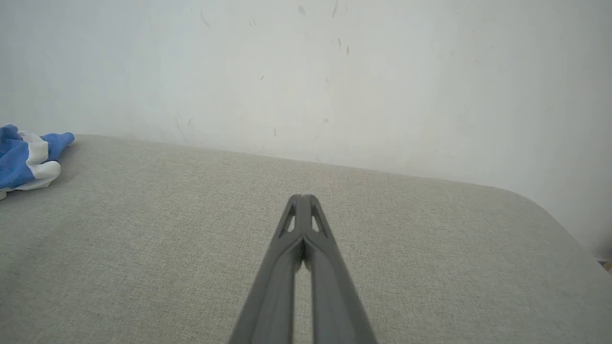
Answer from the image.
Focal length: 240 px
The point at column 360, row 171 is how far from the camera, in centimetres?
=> Roughly 45.7 centimetres.
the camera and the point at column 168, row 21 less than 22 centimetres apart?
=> No.
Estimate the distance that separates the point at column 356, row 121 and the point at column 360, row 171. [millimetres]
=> Roughly 150 millimetres.
